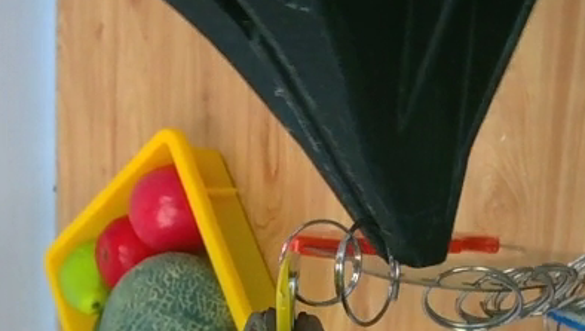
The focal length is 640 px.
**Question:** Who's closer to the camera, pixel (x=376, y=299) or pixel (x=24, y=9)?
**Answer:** pixel (x=376, y=299)

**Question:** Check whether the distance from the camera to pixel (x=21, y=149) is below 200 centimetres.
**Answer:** yes

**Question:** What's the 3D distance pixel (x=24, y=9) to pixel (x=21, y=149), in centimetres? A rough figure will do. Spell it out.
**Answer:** sixteen centimetres

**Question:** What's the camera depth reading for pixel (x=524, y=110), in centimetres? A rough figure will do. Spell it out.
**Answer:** forty centimetres

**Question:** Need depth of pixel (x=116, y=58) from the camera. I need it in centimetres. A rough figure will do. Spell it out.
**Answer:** sixty-nine centimetres

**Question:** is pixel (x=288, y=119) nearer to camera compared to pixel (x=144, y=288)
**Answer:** yes

